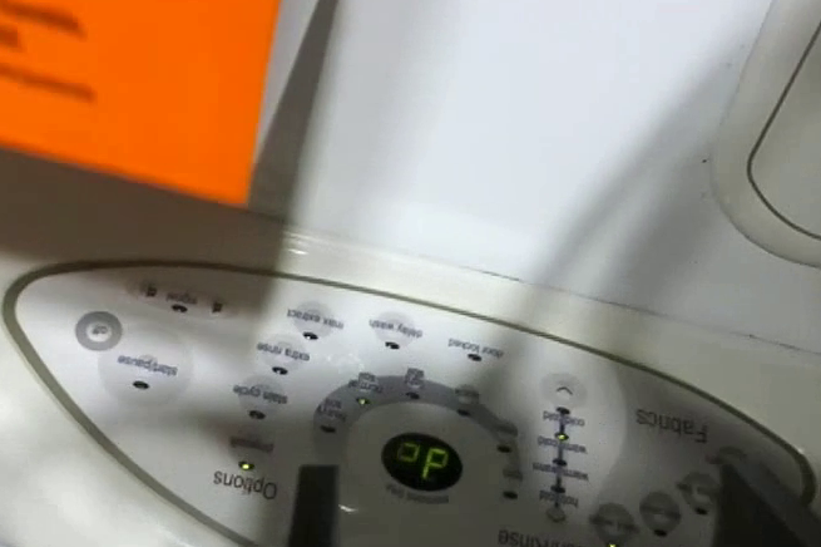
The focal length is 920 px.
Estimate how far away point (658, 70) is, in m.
0.38
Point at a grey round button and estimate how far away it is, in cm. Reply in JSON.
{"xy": [97, 330], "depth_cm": 38.1}
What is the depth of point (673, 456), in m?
0.41
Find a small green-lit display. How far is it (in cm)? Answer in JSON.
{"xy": [423, 461], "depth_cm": 38.3}
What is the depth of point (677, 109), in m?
0.39
